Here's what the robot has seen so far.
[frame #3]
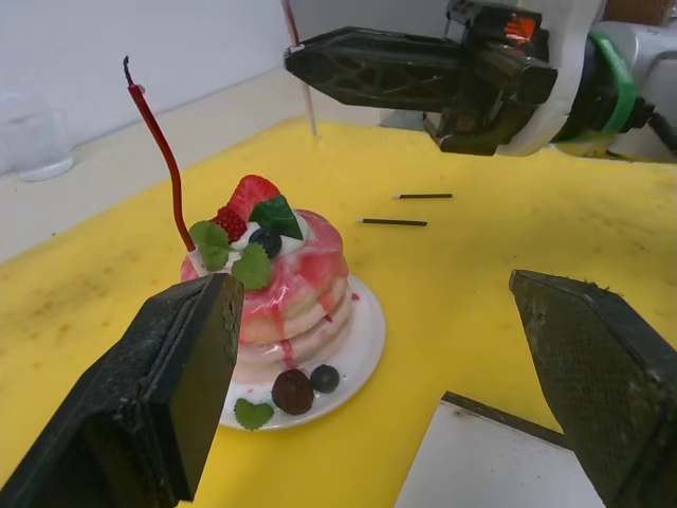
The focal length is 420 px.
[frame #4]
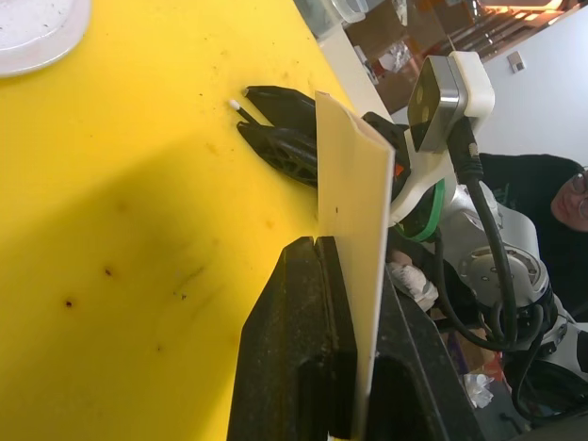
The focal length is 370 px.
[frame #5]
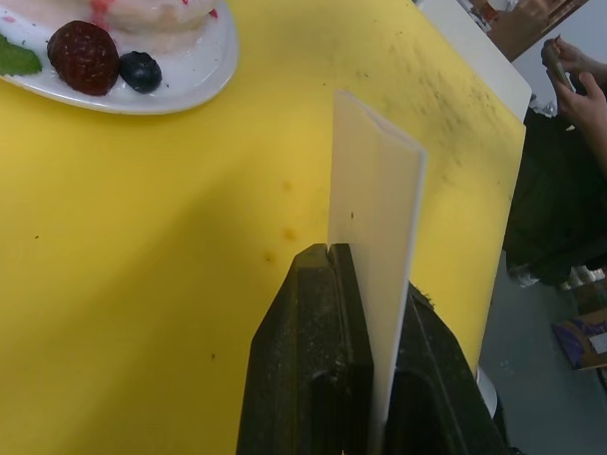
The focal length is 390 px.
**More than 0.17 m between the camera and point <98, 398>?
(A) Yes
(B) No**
B

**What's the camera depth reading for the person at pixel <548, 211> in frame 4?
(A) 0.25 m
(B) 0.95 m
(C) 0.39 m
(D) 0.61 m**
B

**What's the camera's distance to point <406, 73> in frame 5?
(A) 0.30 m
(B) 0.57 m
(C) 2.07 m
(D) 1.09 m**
A

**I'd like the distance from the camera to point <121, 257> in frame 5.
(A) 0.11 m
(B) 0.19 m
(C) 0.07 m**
A

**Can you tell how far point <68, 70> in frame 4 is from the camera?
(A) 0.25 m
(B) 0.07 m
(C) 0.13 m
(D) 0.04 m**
C

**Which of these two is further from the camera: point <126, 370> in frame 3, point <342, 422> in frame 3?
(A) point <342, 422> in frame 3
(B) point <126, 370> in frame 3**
A

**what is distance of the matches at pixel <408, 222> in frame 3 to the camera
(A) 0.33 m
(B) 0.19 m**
A

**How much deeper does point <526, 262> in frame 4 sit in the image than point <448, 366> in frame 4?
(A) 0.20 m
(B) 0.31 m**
A

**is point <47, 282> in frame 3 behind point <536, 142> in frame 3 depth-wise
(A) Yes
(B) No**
A

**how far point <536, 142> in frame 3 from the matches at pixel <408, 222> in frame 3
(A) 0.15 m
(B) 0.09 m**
A

